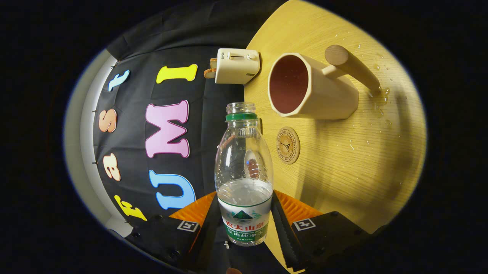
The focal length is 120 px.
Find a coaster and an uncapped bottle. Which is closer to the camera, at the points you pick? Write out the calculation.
Coaster: pixel (288, 145), depth ≈ 27.7 cm
Uncapped bottle: pixel (244, 171), depth ≈ 10.4 cm
Compare the depths: 10.4 < 27.7
Closer to the camera: uncapped bottle
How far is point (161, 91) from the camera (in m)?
0.572
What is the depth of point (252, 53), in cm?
33.9
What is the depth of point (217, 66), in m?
0.344
